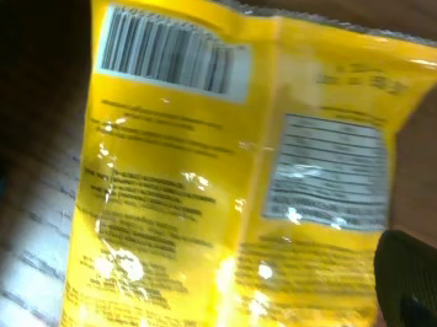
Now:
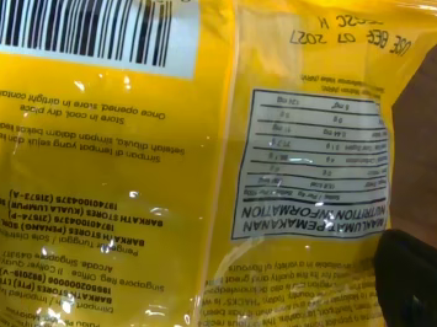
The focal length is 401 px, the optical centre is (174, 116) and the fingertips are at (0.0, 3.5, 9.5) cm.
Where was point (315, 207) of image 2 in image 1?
[327, 202]
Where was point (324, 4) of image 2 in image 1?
[340, 55]
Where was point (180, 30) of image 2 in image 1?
[237, 68]
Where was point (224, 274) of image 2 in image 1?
[255, 241]
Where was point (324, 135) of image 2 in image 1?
[335, 149]
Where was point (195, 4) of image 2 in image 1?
[248, 51]
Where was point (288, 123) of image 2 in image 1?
[309, 139]
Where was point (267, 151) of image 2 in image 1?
[292, 157]
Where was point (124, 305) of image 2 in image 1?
[184, 255]
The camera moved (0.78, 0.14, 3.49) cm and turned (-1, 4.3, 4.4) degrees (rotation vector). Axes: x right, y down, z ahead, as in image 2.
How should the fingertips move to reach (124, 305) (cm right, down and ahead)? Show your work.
In image 1: (184, 255)
Lens distortion: small
With the camera's turn undone = (184, 255) rotated by (1, -4.3, -4.4) degrees = (164, 247)
Disparity in y = 247 − 305 = -58 px
Pixels from centre = 247 − 116 = 131 px
Depth = (focal length × move down − pixels from centre × move ahead) / disparity = (401 × 0.14 − 131 × 3.49) / (-58) = (56.14 − 457.19) / (-58) = -401.05 / (-58) = 6.9 cm
Right of the camera = (x − centre x) × depth / focal length = (124 − 174) × 6.9 / 401 = -0.9 cm
Down from the camera = (y − centre y) × depth / focal length = (305 − 116) × 6.9 / 401 = 3.3 cm
From the fingertips = (right, down, depth) − fingertips = (-0.9, 3.3, 6.9) − (0.0, 3.5, 9.5) = (-0.9, -0.2, -2.6) cm
Between the fingers? maybe
